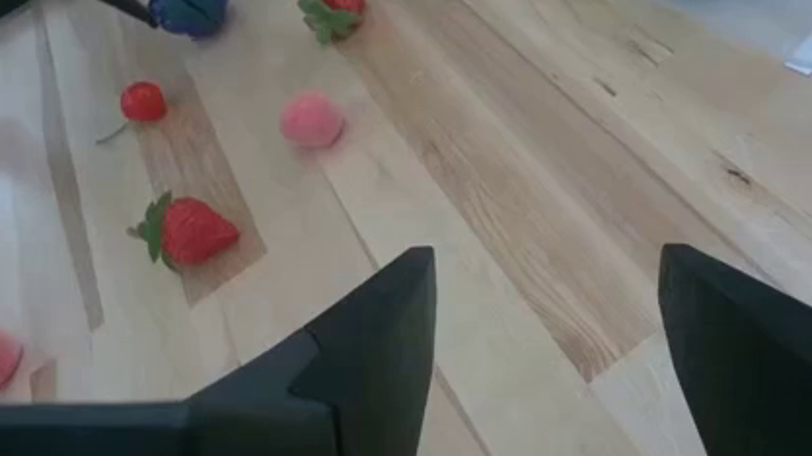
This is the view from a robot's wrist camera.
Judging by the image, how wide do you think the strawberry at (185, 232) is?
approximately 3.9 centimeters
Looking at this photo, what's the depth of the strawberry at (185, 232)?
approximately 30.7 centimeters
